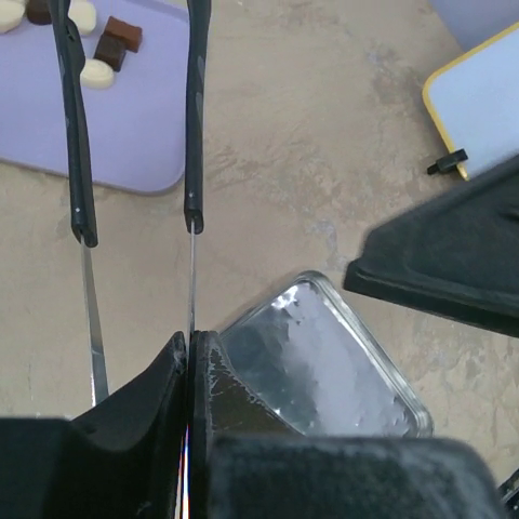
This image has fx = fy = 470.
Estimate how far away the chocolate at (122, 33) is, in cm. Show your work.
True size ≈ 3.6 cm
Edges: (104, 27), (141, 41)
Size in the image = √((141 − 104)² + (41 − 27)²) = 40 px
Distance from the camera = focal length × true size / size in the image = 470 × 3.6 / 40 = 42.3 cm
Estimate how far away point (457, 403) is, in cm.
43.3
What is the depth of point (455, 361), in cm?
44.8
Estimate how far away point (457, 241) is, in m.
0.115
